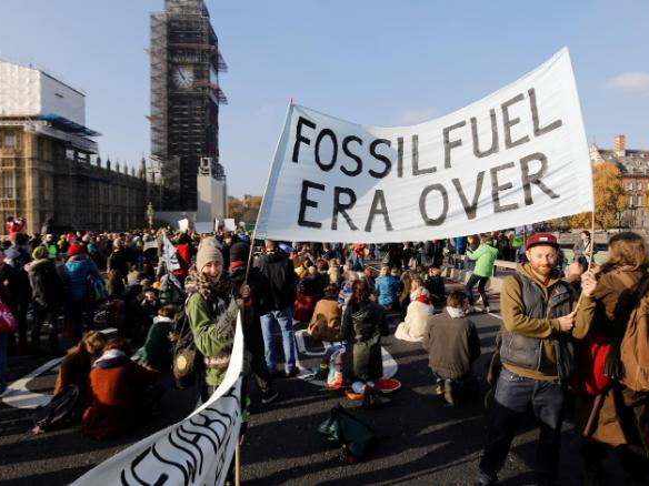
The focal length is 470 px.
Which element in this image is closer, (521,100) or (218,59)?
(521,100)

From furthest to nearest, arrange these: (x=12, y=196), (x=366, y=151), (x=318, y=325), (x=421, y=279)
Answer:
(x=12, y=196), (x=421, y=279), (x=318, y=325), (x=366, y=151)

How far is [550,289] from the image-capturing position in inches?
122

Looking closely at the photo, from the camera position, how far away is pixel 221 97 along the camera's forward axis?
77267 mm

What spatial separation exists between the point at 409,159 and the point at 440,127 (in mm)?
329

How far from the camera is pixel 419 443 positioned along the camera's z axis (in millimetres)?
4133

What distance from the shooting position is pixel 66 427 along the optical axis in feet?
14.5

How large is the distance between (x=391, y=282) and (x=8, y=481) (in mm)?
6960

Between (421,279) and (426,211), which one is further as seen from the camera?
(421,279)

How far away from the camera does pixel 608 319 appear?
3174 millimetres

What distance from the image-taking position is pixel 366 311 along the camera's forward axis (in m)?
4.94

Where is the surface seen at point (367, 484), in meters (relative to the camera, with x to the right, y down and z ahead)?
(0.32, 1.79, 3.51)

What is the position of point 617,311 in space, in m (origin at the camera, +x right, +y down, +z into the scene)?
(1.92, 0.45, 3.16)

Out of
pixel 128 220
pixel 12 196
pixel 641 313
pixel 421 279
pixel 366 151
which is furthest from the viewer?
pixel 128 220

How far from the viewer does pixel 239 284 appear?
505 cm

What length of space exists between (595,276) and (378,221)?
4.61 feet

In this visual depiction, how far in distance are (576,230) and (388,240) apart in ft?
274

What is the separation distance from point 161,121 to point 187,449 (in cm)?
7015

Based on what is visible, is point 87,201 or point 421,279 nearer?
point 421,279

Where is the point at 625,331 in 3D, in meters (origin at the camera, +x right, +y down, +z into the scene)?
(1.95, 0.57, 3.13)

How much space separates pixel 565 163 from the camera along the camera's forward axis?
3.10m

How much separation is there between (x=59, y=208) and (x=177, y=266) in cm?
4348

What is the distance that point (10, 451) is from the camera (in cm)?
398
